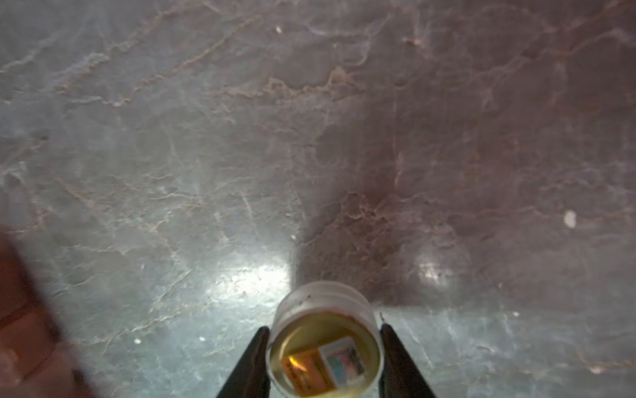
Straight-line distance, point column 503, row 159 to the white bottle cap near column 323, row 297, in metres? About 0.08 m
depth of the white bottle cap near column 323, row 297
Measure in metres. About 0.08 m
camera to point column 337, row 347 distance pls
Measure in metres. About 0.08 m
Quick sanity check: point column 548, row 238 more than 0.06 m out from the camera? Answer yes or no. Yes
